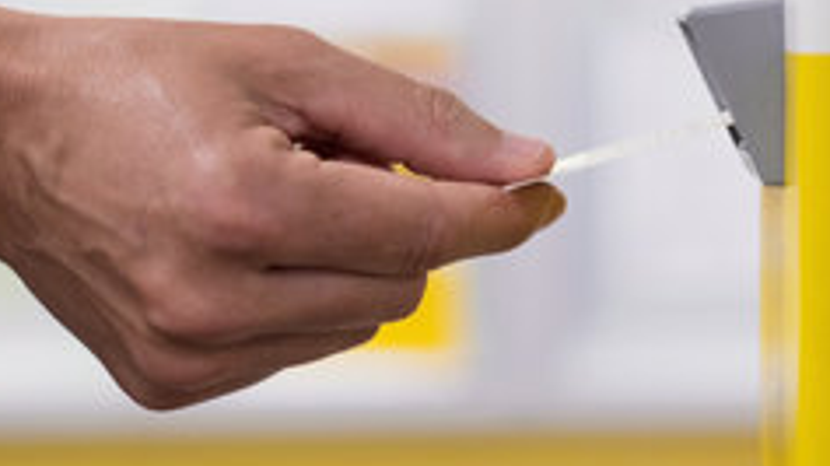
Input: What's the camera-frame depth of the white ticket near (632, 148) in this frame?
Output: About 86.1 cm.
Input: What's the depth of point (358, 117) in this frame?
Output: About 83.6 cm.
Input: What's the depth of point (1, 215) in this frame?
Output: About 84.4 cm.
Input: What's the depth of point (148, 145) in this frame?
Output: About 80.5 cm.
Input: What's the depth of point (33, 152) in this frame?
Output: About 81.8 cm.
